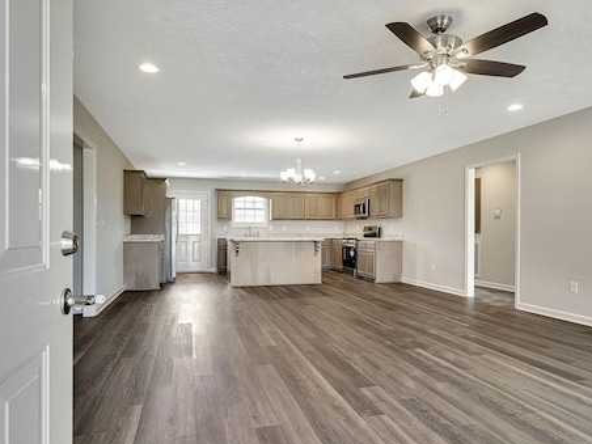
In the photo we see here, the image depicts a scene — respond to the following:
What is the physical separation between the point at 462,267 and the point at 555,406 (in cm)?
391

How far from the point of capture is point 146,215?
7.03 metres

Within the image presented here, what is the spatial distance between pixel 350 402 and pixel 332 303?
10.0ft

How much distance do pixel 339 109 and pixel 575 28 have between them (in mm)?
2115

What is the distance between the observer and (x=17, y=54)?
71cm

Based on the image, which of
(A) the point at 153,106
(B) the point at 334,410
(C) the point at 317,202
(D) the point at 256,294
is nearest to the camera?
(B) the point at 334,410

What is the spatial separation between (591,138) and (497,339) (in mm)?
2500

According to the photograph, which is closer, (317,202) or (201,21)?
(201,21)

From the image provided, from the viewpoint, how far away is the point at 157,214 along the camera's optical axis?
23.4 feet

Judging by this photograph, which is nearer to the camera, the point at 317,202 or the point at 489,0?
the point at 489,0

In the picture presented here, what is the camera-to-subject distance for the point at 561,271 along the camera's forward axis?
422 centimetres

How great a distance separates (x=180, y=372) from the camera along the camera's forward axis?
2.55m

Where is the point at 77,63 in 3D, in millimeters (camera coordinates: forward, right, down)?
(2960, -1719, -1243)

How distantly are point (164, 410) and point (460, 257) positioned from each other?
5.16 meters

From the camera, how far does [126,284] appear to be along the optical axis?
6138 millimetres

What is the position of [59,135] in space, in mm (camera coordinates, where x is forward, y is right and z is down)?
(905, -574, -208)

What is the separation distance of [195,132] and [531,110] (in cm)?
411

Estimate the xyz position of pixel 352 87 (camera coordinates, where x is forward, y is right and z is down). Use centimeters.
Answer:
(343, 53, -124)

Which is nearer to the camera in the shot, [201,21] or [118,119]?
[201,21]

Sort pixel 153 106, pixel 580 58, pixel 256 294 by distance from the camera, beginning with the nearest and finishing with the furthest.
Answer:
pixel 580 58 < pixel 153 106 < pixel 256 294

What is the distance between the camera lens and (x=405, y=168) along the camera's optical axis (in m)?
7.37

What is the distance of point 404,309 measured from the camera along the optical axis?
4.72m

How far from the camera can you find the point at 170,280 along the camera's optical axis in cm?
743
